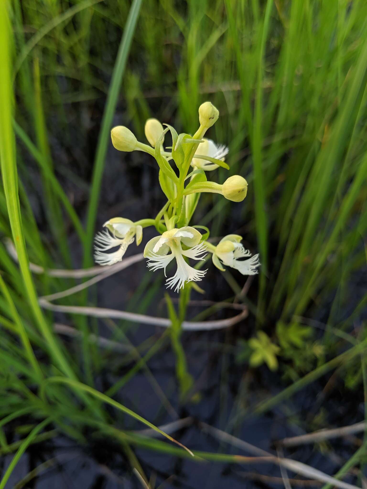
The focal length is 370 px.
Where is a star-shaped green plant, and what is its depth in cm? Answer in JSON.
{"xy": [263, 351], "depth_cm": 26.5}
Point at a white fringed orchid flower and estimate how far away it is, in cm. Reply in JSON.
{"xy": [176, 252], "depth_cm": 16.1}
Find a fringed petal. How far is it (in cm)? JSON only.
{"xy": [247, 265], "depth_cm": 18.4}
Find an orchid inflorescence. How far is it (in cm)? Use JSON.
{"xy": [178, 204], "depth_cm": 14.7}
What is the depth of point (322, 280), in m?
0.289
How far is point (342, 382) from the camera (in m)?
0.267
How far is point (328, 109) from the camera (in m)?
0.225
